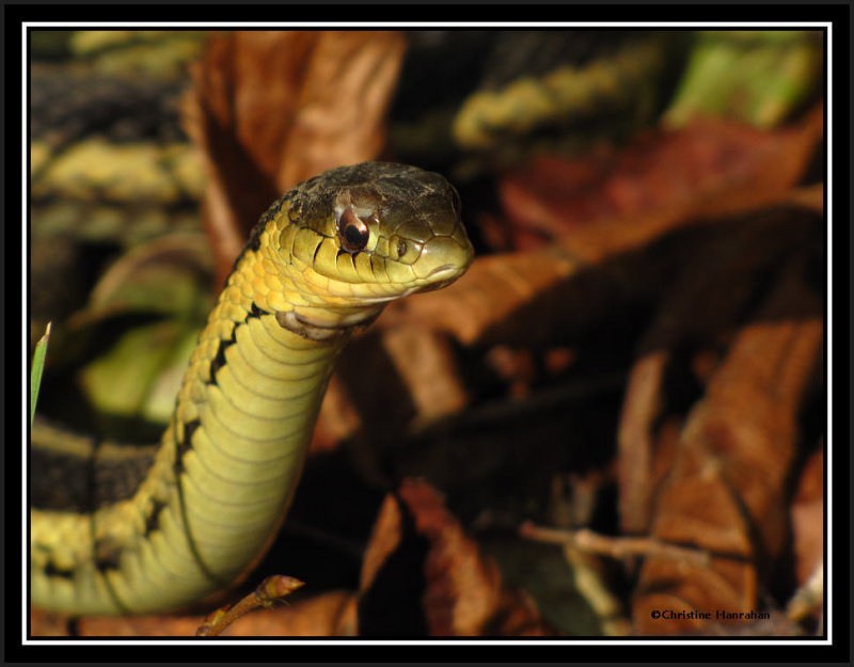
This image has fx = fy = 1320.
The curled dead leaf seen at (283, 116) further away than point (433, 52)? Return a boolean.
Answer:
False
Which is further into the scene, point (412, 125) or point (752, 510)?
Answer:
Point (412, 125)
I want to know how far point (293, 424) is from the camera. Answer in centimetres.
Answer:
Approximately 14.4cm
